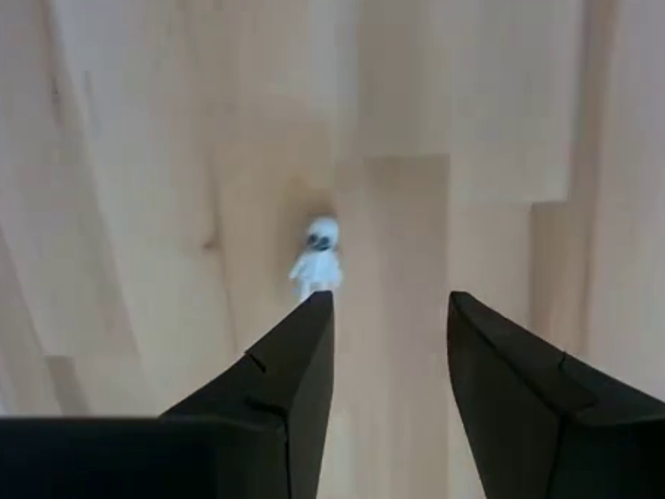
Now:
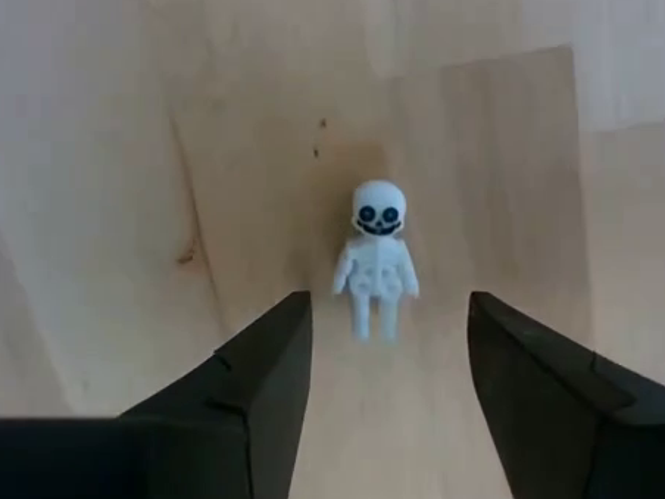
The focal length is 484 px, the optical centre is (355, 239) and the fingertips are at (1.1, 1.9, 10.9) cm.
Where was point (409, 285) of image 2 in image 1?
[333, 279]
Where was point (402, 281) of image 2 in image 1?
[329, 276]
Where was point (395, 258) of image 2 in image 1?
[327, 263]
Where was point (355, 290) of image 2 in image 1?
[302, 278]
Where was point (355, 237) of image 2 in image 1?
[307, 249]
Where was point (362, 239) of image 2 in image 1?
[311, 250]
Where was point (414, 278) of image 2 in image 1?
[337, 276]
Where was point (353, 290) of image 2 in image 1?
[301, 278]
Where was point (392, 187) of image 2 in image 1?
[331, 222]
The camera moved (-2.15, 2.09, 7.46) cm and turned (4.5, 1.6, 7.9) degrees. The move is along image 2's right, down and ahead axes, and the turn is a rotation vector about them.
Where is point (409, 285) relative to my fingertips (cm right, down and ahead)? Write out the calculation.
In image 1: (333, 279)
Lens distortion: small
Corrected for the turn = (333, 279) rotated by (-4.5, -1.6, -7.9) degrees = (328, 321)
Disparity in x = 328 − 409 = -81 px
Pixels from centre = 328 − 355 = -27 px
Depth = (focal length × move right − pixels from centre × move ahead) / disparity = (484 × (-2.15) − (-27) × 7.46) / (-81) = (-1040.6 − (-201.42)) / (-81) = -839.18 / (-81) = 10.4 cm
Right of the camera = (x − centre x) × depth / focal length = (409 − 355) × 10.4 / 484 = 1.2 cm
Down from the camera = (y − centre y) × depth / focal length = (285 − 239) × 10.4 / 484 = 1.0 cm
Offset = (right, down, depth) − fingertips = (1.2, 1.0, 10.4) − (1.1, 1.9, 10.9) = (0.1, -0.9, -0.5) cm
Between the fingers? yes
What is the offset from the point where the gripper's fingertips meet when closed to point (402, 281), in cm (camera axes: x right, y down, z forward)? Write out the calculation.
In image 1: (329, 276)
Lens distortion: small
Corrected for the turn = (329, 276) rotated by (-4.5, -1.6, -7.9) degrees = (323, 319)
Disparity in x = 323 − 402 = -79 px
Pixels from centre = 323 − 355 = -32 px
Depth = (focal length × move right − pixels from centre × move ahead) / disparity = (484 × (-2.15) − (-32) × 7.46) / (-79) = (-1040.6 − (-238.72)) / (-79) = -801.88 / (-79) = 10.2 cm
Right of the camera = (x − centre x) × depth / focal length = (402 − 355) × 10.2 / 484 = 1.0 cm
Down from the camera = (y − centre y) × depth / focal length = (281 − 239) × 10.2 / 484 = 0.9 cm
Offset = (right, down, depth) − fingertips = (1.0, 0.9, 10.2) − (1.1, 1.9, 10.9) = (-0.1, -1.0, -0.7) cm
Between the fingers? maybe
